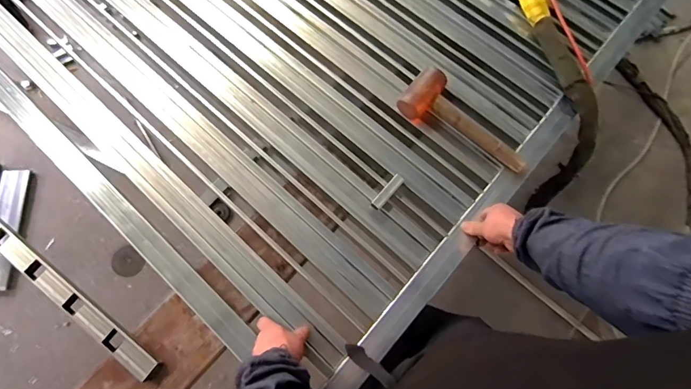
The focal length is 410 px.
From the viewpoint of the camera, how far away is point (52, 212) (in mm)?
1542

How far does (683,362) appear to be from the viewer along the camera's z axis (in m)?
0.265

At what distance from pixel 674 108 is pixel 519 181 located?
170.6 centimetres

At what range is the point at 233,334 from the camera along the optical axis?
73.1cm

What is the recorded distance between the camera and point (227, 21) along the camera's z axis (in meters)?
0.957

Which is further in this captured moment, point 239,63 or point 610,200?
point 610,200

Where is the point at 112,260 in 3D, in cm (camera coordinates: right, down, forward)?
(-87.9, 24.7, 149.9)

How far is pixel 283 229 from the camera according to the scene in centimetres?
80.3

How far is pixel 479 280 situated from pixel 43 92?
136.7 centimetres

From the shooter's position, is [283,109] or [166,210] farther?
[283,109]

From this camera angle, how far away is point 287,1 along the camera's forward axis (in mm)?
988

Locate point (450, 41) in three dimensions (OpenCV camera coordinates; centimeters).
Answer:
(25.2, -36.9, 98.1)

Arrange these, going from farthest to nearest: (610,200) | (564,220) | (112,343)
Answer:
(610,200) → (112,343) → (564,220)

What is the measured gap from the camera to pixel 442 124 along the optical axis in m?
0.898

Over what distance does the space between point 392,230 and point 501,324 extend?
0.805 meters

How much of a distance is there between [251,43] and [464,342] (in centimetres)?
78.8

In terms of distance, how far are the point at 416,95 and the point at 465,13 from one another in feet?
1.144

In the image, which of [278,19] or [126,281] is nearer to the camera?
[278,19]

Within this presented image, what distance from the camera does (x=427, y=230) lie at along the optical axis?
0.828 meters

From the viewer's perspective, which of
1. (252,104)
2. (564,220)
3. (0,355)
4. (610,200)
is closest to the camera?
(564,220)

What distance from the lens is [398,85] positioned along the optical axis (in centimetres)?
92.8

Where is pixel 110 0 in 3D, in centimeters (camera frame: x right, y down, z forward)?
(-59.1, -48.7, 97.1)

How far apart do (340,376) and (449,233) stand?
0.339 meters
